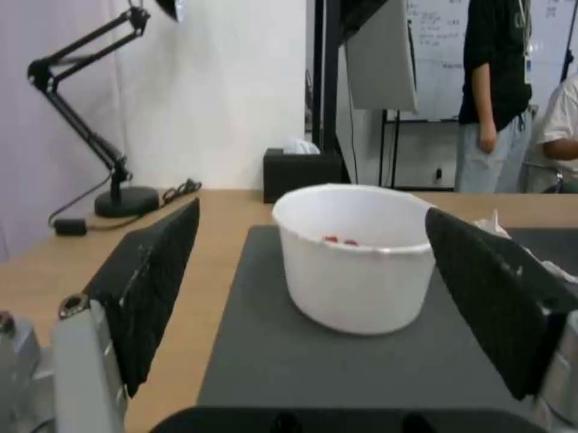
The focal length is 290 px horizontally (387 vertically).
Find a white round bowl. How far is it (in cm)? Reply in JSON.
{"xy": [366, 289], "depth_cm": 32.6}
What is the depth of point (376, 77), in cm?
185.8
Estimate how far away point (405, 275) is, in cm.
32.4
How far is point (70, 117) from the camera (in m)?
0.681
